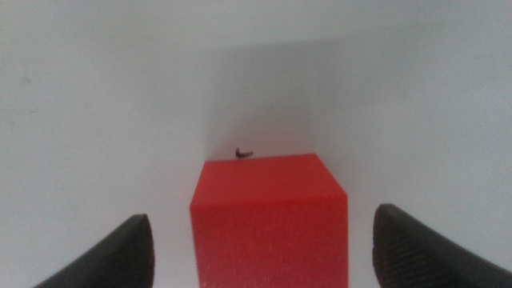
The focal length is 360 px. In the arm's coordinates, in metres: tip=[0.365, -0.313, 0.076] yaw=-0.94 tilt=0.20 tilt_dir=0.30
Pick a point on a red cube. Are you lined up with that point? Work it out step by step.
Red cube: at (269, 220)
Spot straight below the gripper: (271, 232)
Offset right in the picture ≈ -0.001 m
Offset up in the picture ≈ 0.007 m
Picture right, in the arm's axes = (cos(yaw), sin(yaw)) = (cos(-0.94), sin(-0.94)) = (0.590, -0.808)
Picture up, in the arm's axes = (-sin(yaw), cos(yaw)) = (0.808, 0.590)
Move = offset right × picture right + offset up × picture up = -0.001 × (0.590, -0.808) + 0.007 × (0.808, 0.590) = (0.005, 0.005) m
Goal = tip + move = (0.365, -0.313) + (0.005, 0.005) = (0.370, -0.308) m
Length of the move = √(0.005² + 0.005²) = 0.007 m
Lined up (within 0.02 m)? 0.007 < 0.02, so yes
